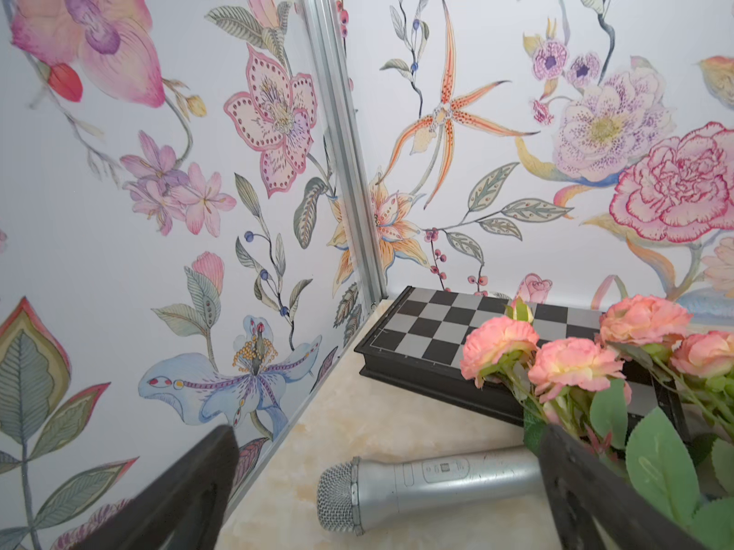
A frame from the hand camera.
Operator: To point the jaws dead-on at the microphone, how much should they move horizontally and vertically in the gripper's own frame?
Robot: Left by 0.017 meters / down by 0.161 meters
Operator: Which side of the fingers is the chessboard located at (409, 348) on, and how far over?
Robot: Right by 0.025 meters
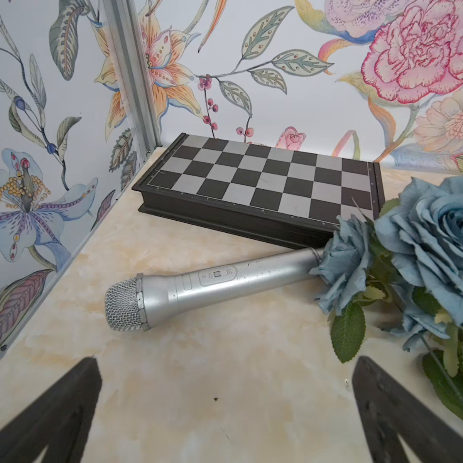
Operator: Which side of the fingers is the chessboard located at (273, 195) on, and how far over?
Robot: Right by 0.058 meters
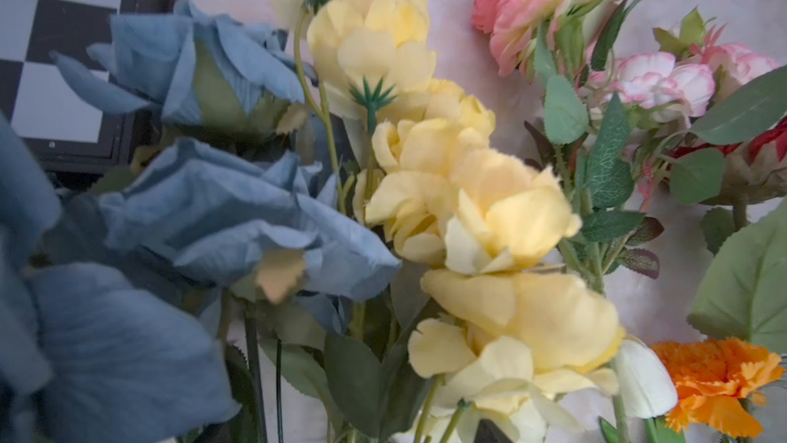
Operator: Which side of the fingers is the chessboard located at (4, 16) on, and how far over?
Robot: Left by 0.168 meters
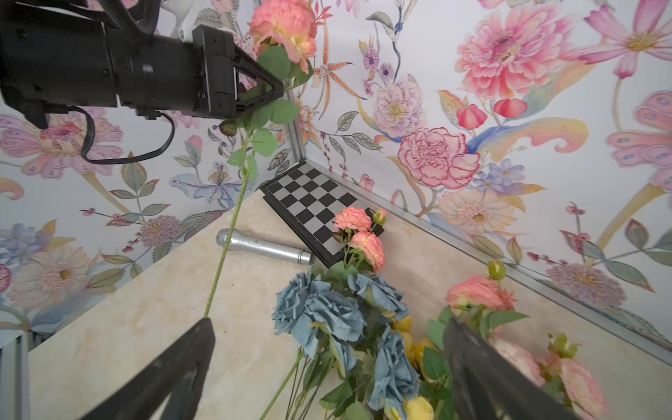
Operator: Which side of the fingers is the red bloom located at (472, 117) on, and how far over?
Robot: Right by 0.234 meters
